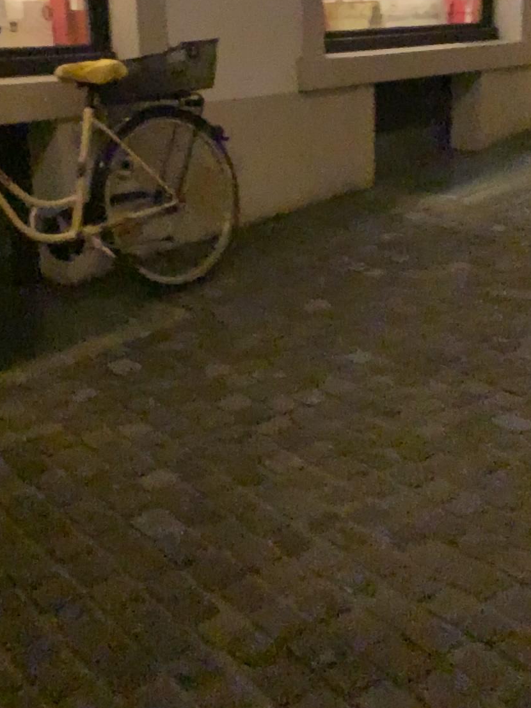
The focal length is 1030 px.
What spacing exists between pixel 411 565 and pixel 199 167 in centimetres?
254

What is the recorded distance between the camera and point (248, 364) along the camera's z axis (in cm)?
328

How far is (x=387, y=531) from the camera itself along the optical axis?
94.5 inches

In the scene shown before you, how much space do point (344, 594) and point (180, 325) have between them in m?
1.60

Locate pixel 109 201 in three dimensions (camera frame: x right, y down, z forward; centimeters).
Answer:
(-61, -60, 399)

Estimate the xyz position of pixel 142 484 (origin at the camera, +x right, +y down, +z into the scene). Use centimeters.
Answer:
(-31, 33, 265)

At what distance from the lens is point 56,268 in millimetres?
3986

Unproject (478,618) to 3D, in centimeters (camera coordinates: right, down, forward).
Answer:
(43, 53, 211)

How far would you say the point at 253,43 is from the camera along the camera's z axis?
15.0 feet

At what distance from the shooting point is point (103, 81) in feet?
12.6

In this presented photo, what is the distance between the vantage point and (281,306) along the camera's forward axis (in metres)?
3.73

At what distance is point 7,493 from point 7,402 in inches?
21.7

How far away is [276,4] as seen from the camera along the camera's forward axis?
463 cm

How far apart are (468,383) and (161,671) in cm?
143

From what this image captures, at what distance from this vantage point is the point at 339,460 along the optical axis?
2.71m

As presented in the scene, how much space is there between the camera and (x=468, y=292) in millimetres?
3776
